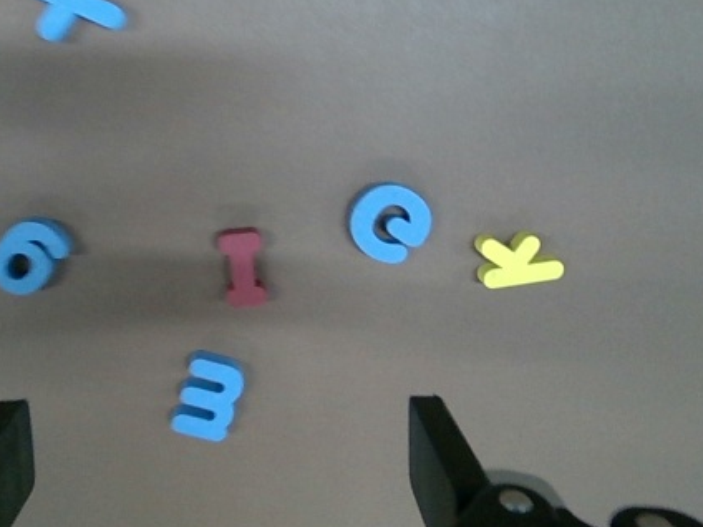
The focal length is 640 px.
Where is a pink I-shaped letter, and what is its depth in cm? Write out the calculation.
Pixel: (239, 242)
Endpoints: (238, 229), (245, 306)
Span in pixels = √((245 − 238)² + (306 − 229)²) = 77 px
Physical span ≈ 3.3 cm
Depth = focal length × physical span / span in pixels = 640 × 3.3 / 77 = 27.4 cm
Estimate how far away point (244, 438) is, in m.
0.280
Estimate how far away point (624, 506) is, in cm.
29.3
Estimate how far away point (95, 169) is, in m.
0.252
